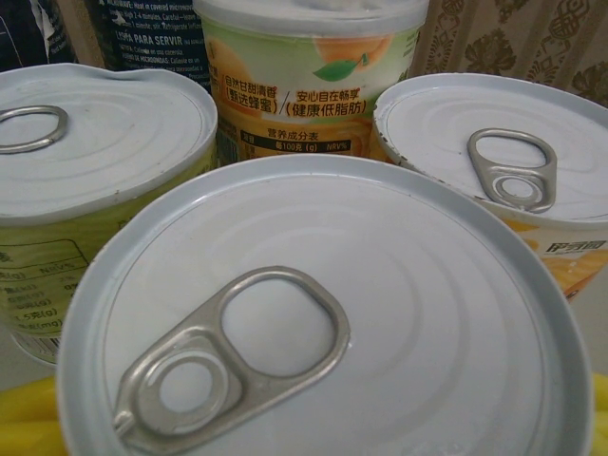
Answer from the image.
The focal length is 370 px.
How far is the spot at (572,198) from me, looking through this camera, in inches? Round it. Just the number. 3
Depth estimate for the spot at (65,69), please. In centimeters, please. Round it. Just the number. 11
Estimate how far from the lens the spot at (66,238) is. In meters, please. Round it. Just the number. 0.07
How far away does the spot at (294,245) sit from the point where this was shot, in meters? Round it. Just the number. 0.07
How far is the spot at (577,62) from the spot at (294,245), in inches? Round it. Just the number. 21
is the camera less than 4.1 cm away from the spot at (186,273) No
